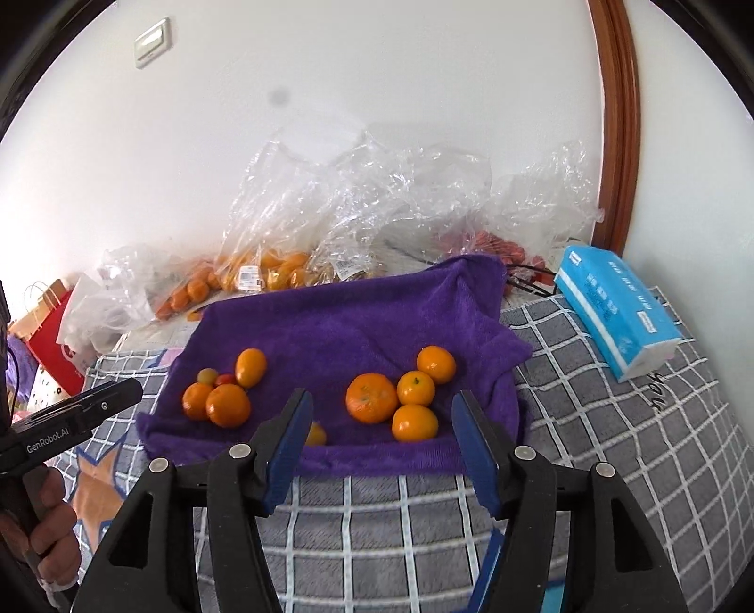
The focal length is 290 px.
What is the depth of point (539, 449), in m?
0.185
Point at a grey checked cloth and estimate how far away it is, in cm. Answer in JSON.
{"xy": [352, 543], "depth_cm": 15.9}
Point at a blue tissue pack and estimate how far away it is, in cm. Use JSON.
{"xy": [598, 277], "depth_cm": 23.7}
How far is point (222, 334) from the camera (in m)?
0.326
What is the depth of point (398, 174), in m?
0.238
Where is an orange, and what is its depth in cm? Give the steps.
Position in the image: (370, 394)
Edge pixels: (345, 403), (396, 393)
Span in pixels = √((396 − 345)² + (403 − 393)²) = 52 px
True span ≈ 4.2 cm
Distance = focal length × true span ÷ span in pixels = 290 × 4.2 ÷ 52 = 23.4 cm
